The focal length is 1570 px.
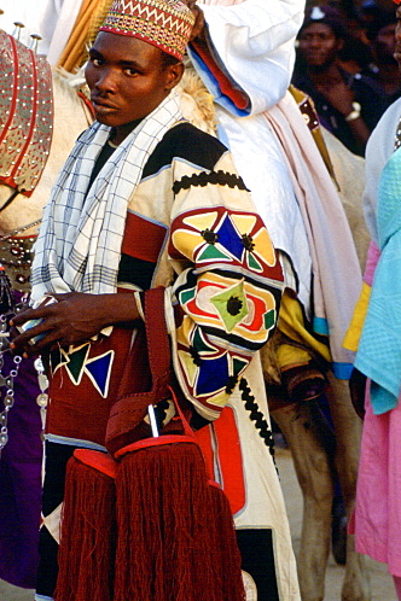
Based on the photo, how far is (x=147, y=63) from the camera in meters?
3.97

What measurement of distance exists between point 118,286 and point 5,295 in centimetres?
121

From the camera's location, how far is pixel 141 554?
147 inches

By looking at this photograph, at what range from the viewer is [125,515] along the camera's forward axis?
12.3 feet

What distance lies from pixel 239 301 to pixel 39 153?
133 cm

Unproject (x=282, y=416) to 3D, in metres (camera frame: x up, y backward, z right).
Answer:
(-0.48, -6.52, 0.34)

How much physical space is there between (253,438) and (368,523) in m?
1.27

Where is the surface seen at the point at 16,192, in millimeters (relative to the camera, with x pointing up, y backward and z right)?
(337, -4887, -574)

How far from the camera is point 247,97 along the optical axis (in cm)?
536

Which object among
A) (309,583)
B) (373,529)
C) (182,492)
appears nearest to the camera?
(182,492)

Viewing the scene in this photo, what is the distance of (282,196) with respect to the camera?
217 inches

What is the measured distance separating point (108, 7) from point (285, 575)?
2.45 m

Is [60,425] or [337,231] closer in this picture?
[60,425]

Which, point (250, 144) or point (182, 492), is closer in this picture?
point (182, 492)

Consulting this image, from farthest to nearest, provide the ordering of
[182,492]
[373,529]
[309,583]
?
[309,583] > [373,529] > [182,492]

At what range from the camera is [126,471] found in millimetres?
3745

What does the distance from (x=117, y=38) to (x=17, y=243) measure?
3.88 ft

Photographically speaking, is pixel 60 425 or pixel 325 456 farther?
pixel 325 456

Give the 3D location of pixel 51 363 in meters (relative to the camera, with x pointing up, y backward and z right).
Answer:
(-0.16, -4.05, -0.38)

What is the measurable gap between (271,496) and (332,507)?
2.89 meters

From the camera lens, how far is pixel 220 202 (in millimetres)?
3873

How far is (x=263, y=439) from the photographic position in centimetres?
403

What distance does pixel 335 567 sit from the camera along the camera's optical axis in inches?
299
